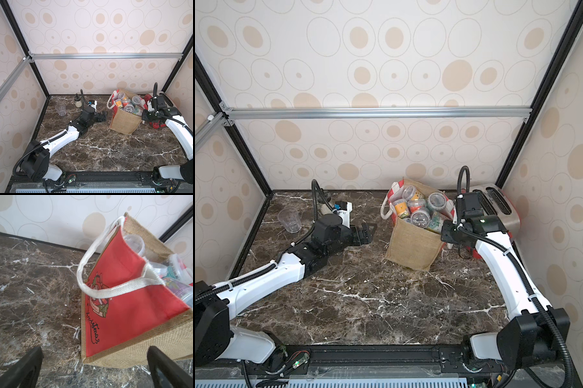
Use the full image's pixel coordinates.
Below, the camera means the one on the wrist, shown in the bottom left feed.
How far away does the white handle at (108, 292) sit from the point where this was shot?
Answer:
approx. 17.1cm
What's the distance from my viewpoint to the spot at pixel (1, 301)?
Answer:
approx. 25.2cm
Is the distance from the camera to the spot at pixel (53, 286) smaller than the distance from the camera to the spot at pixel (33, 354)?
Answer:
no
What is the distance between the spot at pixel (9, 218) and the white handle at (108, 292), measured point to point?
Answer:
approx. 41.1cm
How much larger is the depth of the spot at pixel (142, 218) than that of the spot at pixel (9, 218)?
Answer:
approx. 16.4cm
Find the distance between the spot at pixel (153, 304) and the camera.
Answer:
approx. 14.1cm
